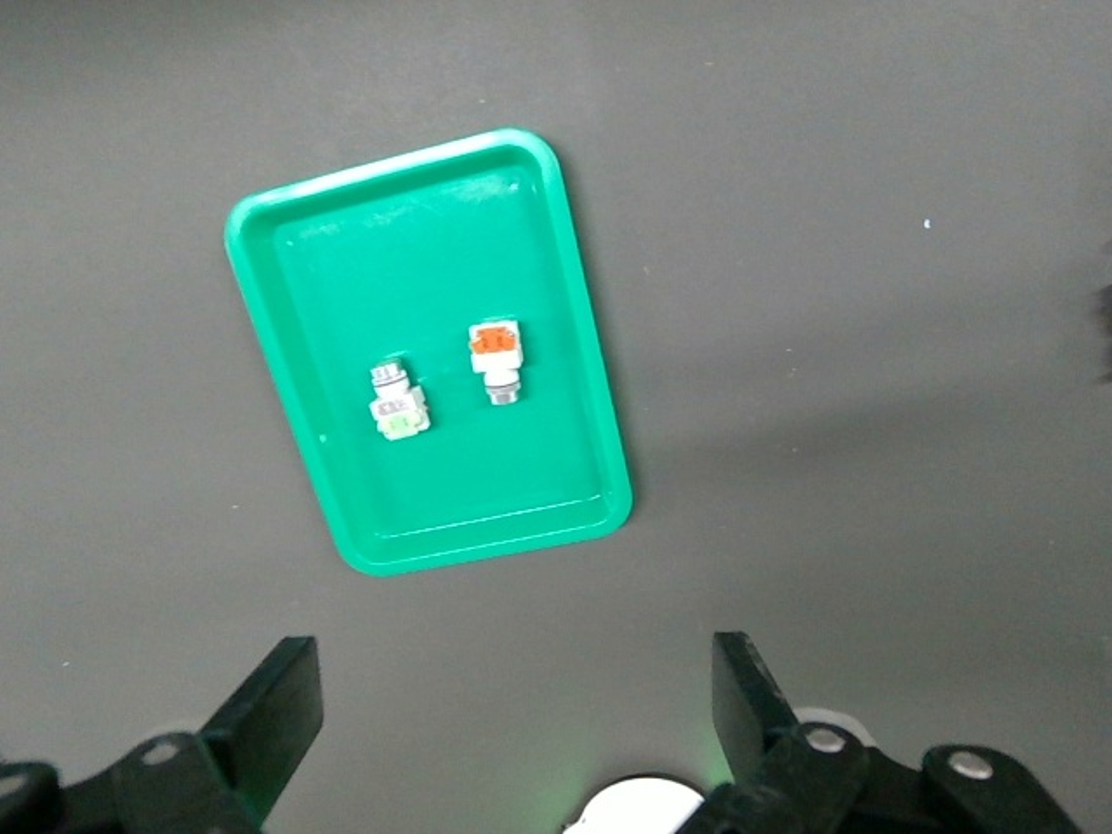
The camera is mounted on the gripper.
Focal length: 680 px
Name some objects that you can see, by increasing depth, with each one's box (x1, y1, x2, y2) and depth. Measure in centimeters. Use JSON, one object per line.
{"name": "white connector with orange", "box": [469, 320, 523, 405], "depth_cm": 52.5}
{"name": "green plastic tray", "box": [226, 129, 632, 575], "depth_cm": 54.3}

